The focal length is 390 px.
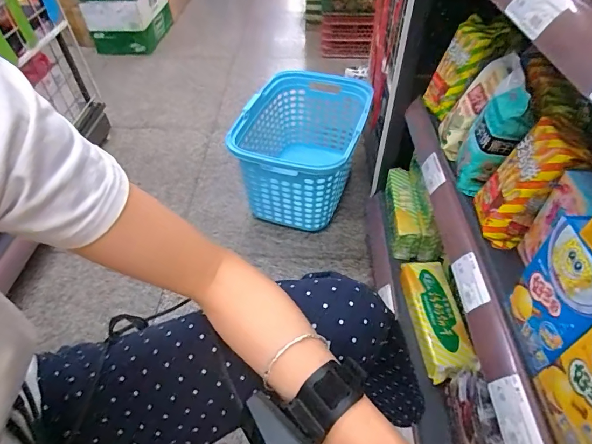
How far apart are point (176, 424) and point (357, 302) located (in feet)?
0.694

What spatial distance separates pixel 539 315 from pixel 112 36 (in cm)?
210.5

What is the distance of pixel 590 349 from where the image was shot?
0.317 m

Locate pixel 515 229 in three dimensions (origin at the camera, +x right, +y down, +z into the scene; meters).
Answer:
(0.281, 0.010, 0.495)

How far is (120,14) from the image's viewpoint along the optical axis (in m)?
1.826

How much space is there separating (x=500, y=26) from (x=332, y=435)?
0.639 m

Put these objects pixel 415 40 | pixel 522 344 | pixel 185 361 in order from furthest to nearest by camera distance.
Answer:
pixel 415 40
pixel 522 344
pixel 185 361

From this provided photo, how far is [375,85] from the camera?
1.124 meters

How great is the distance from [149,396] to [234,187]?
893mm

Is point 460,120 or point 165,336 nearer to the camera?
point 165,336

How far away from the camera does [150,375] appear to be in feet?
1.197

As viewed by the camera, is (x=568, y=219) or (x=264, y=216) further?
(x=264, y=216)

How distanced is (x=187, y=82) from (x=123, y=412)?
1.773 m

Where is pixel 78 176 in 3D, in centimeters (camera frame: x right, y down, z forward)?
(-13.8, -2.9, 24.6)

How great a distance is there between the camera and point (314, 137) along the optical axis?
1.290 metres

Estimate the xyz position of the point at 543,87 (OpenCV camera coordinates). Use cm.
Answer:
(34.5, -18.8, 53.7)

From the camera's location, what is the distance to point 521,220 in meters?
0.482

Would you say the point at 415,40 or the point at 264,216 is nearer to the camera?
the point at 415,40

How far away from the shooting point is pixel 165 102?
161.5cm

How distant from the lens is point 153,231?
0.317 m

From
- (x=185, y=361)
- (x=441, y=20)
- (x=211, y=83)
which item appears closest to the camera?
(x=185, y=361)

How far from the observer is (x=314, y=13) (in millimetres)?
2063

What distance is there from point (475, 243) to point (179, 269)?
402 mm
